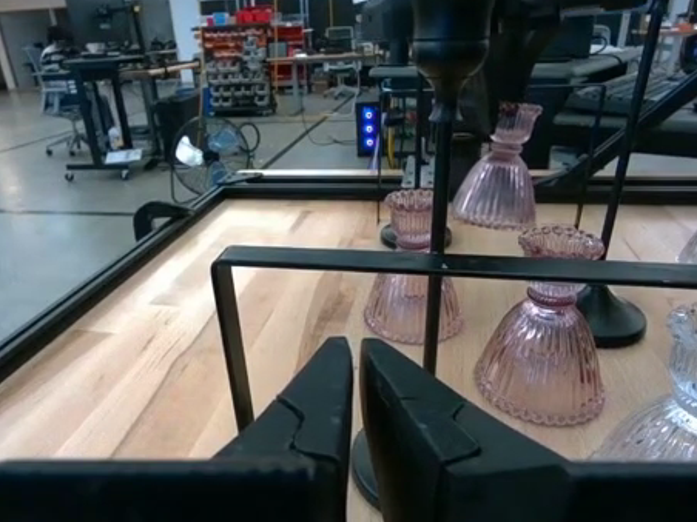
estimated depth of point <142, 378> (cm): 34
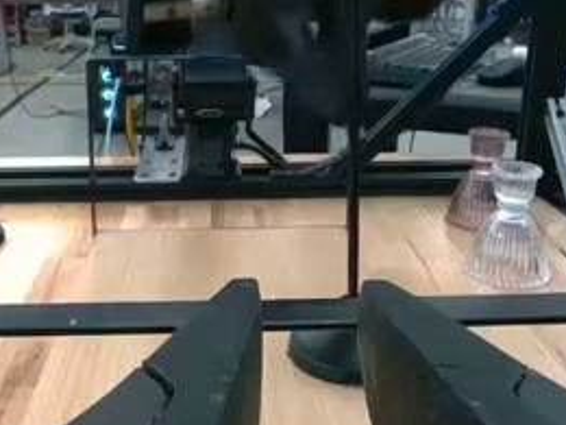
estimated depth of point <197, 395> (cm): 7
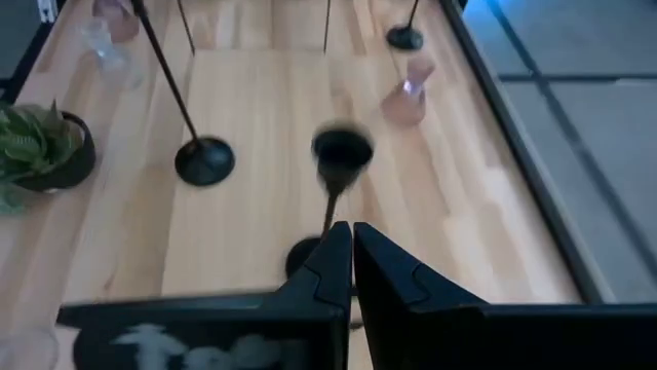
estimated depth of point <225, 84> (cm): 48
